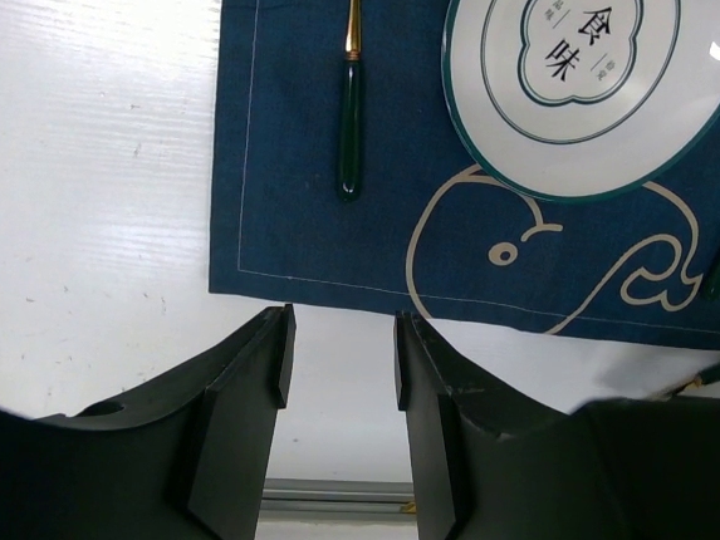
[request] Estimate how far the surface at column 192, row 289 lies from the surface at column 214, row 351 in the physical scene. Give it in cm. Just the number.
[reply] 24.2
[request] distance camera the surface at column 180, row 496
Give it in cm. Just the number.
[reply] 6.9
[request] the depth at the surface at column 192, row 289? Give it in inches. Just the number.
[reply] 13.3
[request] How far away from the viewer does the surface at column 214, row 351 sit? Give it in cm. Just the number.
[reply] 10.9
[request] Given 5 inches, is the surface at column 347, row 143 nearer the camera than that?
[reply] no
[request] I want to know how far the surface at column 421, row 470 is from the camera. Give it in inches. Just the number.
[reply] 4.0
